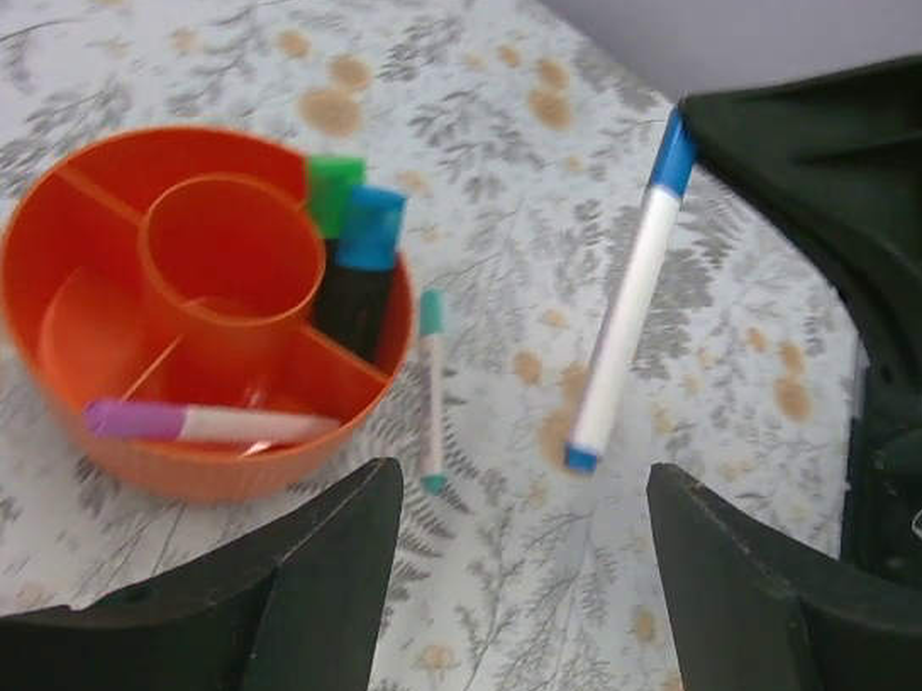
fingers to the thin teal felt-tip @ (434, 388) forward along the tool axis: 16.4 cm.
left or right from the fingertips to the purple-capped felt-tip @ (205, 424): Left.
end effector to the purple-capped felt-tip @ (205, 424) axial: 6.5 cm.
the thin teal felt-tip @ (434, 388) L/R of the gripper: Left.
